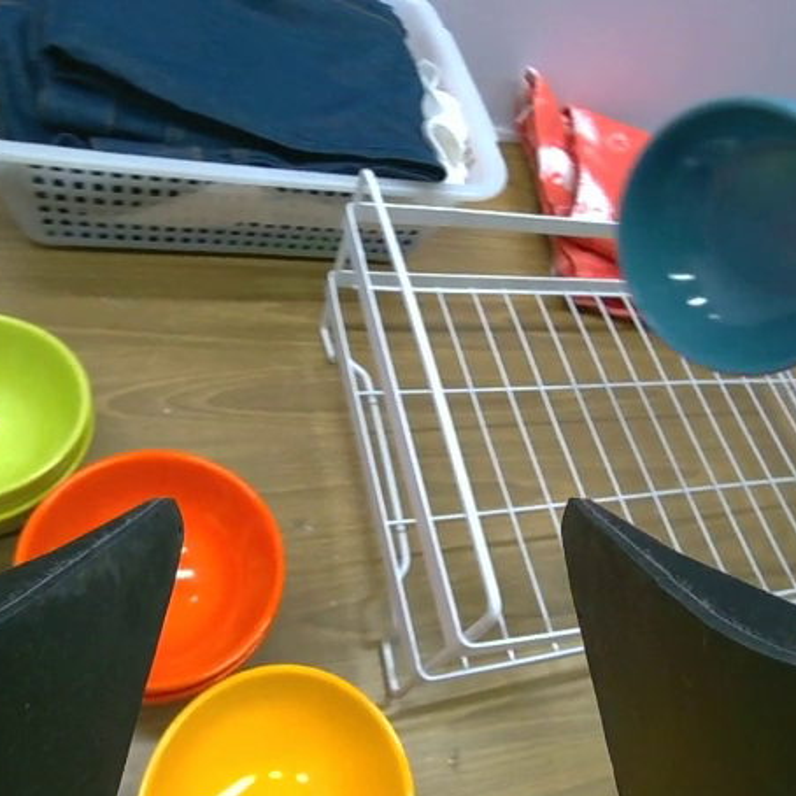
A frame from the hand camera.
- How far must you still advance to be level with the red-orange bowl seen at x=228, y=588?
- 71 mm
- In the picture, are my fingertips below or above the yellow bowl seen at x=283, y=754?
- above
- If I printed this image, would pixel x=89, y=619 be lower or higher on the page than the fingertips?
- lower
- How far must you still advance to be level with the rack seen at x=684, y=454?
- 241 mm
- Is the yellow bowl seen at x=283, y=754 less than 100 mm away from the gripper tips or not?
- no
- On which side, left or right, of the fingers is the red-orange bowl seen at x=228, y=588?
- left
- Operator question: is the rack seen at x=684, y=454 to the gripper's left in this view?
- no
